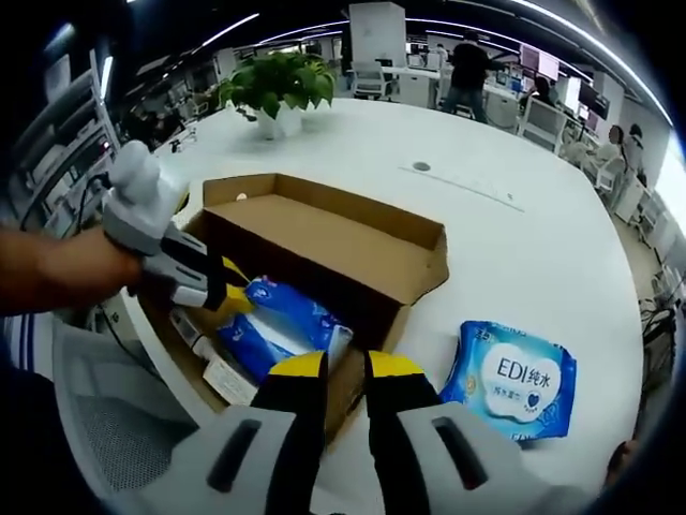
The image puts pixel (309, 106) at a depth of 899 mm.
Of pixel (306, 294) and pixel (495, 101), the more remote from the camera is pixel (495, 101).
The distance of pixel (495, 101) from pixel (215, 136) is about 2914 mm.
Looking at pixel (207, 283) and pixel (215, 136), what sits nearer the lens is pixel (207, 283).
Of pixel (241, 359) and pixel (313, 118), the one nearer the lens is pixel (241, 359).
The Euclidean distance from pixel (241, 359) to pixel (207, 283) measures 85 mm.
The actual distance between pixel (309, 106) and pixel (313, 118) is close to 231 mm.
